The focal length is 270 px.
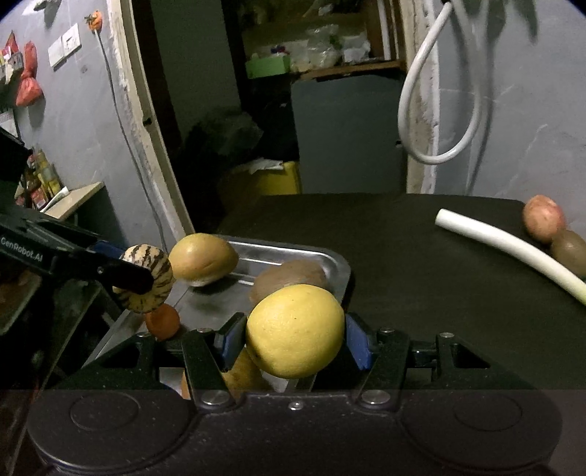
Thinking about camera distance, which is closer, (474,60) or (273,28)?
(474,60)

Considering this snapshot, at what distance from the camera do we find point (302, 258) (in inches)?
11.34

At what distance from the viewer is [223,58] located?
145.8 cm

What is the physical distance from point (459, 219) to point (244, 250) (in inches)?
10.21

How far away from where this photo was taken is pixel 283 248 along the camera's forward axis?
29.7 centimetres

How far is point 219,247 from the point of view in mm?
268

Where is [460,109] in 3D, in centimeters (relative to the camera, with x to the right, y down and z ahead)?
(36.9, -31.8, 47.4)

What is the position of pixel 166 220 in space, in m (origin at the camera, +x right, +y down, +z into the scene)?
(-0.427, -0.102, 0.827)

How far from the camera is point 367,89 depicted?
0.829m

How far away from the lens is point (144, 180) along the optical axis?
73.4 centimetres

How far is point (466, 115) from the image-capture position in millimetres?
475

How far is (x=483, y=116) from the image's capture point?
425 millimetres

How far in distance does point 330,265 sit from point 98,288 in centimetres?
106.9

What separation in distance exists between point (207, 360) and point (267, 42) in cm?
199.4

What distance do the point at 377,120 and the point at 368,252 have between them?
803 mm

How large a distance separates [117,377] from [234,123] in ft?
5.280

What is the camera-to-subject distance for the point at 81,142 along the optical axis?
65.2cm

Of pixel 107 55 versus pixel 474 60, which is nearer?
pixel 474 60

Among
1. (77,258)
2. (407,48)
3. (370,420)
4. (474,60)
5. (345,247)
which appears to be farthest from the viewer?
(407,48)

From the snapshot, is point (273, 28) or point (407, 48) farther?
point (273, 28)

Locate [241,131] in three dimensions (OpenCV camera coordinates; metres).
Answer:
(-0.314, -0.684, 1.436)

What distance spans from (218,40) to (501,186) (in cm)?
184.0

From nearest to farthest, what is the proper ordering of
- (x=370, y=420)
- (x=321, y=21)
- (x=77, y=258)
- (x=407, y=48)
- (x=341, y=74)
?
1. (x=370, y=420)
2. (x=77, y=258)
3. (x=407, y=48)
4. (x=341, y=74)
5. (x=321, y=21)
